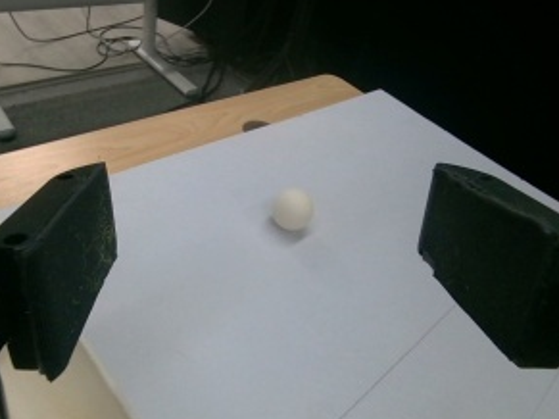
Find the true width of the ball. 38 mm
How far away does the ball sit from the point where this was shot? 387 mm
